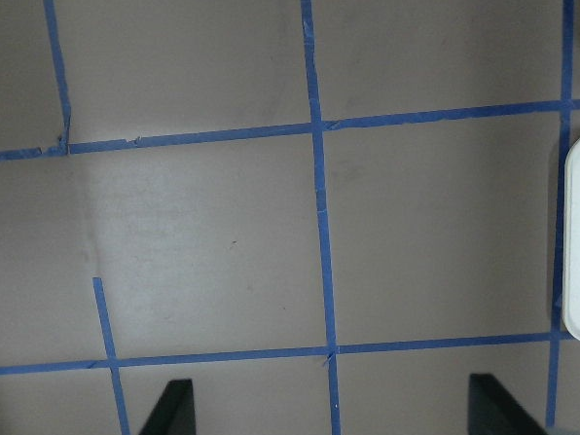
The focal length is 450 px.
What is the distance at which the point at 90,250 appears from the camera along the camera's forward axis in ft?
1.570

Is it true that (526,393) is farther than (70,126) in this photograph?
Yes

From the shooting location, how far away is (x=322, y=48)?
429 millimetres

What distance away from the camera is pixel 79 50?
439 millimetres

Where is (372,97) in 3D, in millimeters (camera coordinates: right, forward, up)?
(79, 436, 115)

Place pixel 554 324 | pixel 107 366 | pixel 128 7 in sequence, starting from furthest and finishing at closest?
pixel 107 366
pixel 554 324
pixel 128 7

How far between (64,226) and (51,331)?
12.4 cm

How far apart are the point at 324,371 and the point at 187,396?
1.264ft

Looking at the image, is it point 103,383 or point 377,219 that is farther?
point 103,383

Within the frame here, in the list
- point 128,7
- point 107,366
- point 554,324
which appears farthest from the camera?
point 107,366

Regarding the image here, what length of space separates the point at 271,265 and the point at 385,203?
134mm

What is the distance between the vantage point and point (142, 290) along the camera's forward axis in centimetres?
48.6

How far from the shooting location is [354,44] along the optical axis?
1.400ft

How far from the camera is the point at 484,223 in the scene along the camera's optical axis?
1.494 ft

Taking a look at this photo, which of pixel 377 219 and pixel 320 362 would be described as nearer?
pixel 377 219

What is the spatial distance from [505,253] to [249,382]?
0.308 metres

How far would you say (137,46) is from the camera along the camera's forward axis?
0.436 metres

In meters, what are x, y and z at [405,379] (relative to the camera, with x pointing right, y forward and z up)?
(0.127, 0.495, -0.178)

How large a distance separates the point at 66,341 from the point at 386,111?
0.423 metres

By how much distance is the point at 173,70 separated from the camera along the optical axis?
1.440 feet

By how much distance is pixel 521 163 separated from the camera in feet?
1.449

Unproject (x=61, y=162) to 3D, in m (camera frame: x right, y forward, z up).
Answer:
(-0.231, 0.460, 0.056)

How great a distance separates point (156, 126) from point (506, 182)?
351 mm
